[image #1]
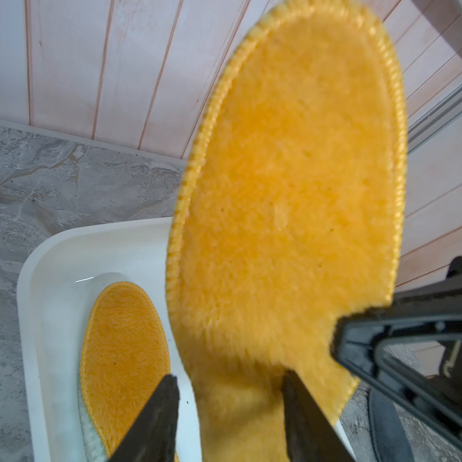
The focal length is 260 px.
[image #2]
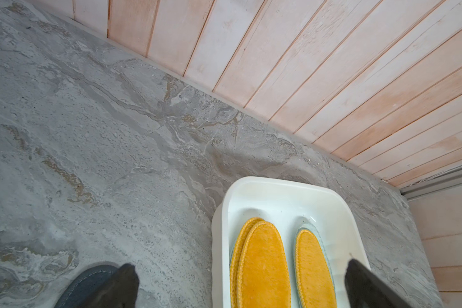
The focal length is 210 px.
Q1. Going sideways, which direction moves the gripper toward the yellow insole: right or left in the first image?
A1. left

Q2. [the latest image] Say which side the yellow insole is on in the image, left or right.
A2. right

